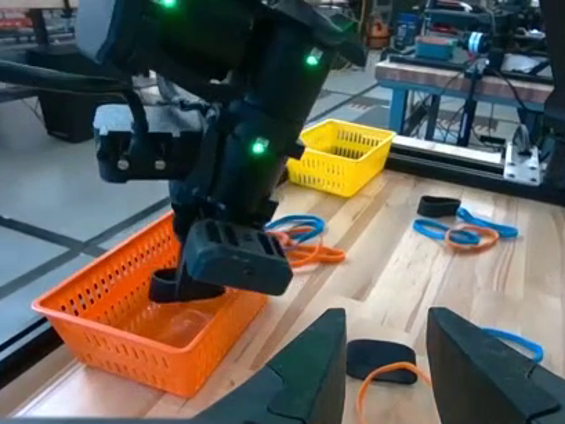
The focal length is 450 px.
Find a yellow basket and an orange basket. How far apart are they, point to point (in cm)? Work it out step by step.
Yellow basket: pixel (343, 159), depth ≈ 55.5 cm
Orange basket: pixel (171, 351), depth ≈ 25.3 cm
Gap across the image ≈ 19.4 cm
Depth gap = 55.5 − 25.3 = 30.2 cm
Distance = √(gap across the image² + depth gap²) = √(19.4² + 30.2²) = 35.9 cm
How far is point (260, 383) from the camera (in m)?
0.07
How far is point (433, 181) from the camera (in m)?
0.66
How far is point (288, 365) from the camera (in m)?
0.07
